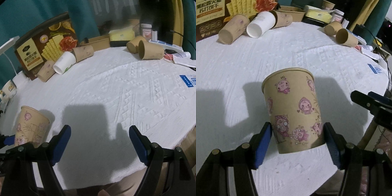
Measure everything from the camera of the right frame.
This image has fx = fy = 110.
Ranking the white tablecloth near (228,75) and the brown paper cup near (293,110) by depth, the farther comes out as the white tablecloth.
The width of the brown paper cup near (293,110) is 5.4 cm.
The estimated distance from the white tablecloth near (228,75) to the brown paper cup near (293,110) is 16.7 cm.
